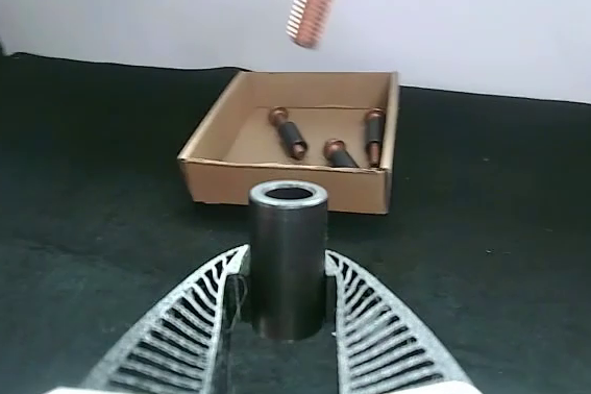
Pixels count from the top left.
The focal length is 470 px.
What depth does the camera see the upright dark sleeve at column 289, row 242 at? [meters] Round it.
0.12 meters

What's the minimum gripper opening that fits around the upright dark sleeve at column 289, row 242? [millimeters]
19 millimeters

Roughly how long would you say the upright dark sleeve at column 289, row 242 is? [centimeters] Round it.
4 centimeters

